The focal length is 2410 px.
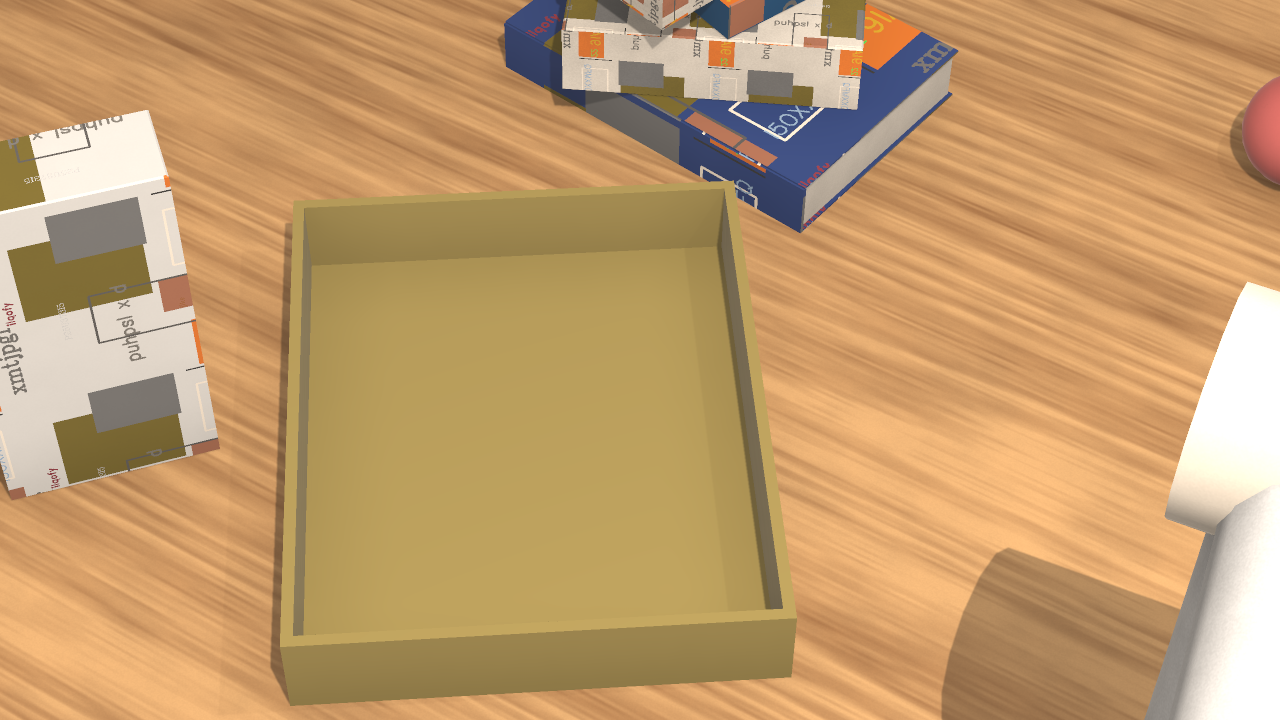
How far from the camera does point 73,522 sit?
103.9cm

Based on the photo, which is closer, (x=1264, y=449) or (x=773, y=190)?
(x=1264, y=449)

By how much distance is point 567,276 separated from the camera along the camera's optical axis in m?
1.135

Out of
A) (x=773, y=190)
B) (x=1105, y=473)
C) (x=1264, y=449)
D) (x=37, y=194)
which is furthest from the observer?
(x=773, y=190)

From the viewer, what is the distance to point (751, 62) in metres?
1.158

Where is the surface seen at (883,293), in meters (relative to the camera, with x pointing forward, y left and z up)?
(1.133, -0.114, 0.031)

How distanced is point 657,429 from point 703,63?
0.196 m

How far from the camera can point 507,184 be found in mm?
1180

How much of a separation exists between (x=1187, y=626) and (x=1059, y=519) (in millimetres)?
378

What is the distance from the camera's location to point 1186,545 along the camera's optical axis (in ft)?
3.397

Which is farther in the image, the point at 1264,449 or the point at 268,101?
the point at 268,101

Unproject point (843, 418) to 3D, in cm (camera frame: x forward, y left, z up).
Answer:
(108.2, -9.1, -2.6)

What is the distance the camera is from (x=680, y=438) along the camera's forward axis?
106.9 centimetres

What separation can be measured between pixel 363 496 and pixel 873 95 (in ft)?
1.082

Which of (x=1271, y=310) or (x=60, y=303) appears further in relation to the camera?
(x=60, y=303)

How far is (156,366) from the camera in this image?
1016 millimetres

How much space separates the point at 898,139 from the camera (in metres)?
1.203

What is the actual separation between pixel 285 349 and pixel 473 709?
21.8 cm

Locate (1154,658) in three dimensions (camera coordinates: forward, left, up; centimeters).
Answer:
(99.6, -21.2, -12.3)

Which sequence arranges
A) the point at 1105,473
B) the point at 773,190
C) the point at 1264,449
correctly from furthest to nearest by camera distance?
the point at 773,190, the point at 1105,473, the point at 1264,449

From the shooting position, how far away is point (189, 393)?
103.4 centimetres

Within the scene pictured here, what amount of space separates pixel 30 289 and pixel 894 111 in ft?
1.441

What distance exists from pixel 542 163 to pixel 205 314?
0.607 ft
